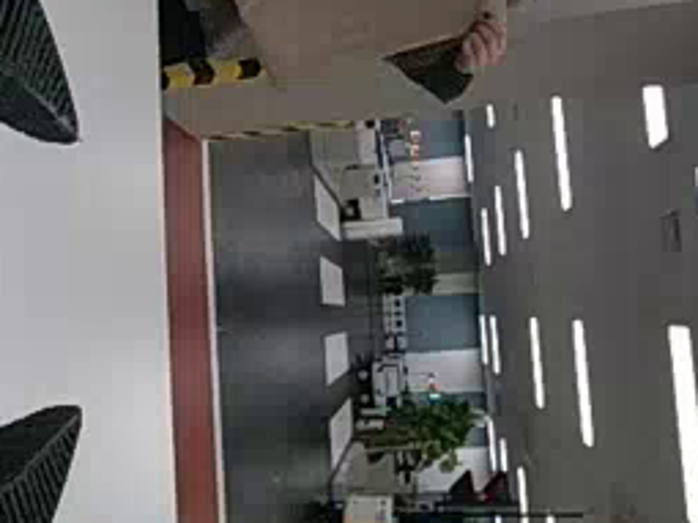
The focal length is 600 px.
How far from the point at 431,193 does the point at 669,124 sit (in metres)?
5.003

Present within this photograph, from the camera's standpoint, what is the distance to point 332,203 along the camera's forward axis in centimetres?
795.4

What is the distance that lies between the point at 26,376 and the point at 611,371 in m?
5.604

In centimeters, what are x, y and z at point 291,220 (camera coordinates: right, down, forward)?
(-53.4, -37.4, 543.3)

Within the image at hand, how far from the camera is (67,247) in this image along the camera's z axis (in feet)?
1.507

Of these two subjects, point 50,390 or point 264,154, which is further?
point 264,154

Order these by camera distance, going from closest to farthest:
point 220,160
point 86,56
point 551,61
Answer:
point 86,56 → point 551,61 → point 220,160

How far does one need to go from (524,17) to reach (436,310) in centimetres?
693.2

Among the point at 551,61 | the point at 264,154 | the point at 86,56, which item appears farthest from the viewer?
the point at 264,154

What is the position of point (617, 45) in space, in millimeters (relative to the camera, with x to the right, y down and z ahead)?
(1017, -824, 2342)

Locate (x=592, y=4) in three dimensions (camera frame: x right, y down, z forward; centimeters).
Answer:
(82.6, -87.7, 209.1)

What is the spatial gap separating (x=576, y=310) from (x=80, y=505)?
6.474 metres

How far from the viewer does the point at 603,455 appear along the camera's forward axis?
18.547ft

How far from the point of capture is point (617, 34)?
224.1cm

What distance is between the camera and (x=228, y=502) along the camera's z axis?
10.486ft

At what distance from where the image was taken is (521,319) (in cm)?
837.9

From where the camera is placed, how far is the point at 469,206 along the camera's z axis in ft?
29.550

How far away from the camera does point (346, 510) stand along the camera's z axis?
5327 mm

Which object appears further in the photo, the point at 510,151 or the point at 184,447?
the point at 510,151

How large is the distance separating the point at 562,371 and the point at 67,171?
726.0 cm

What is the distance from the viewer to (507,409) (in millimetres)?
8344

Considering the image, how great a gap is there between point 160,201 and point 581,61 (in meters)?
2.277
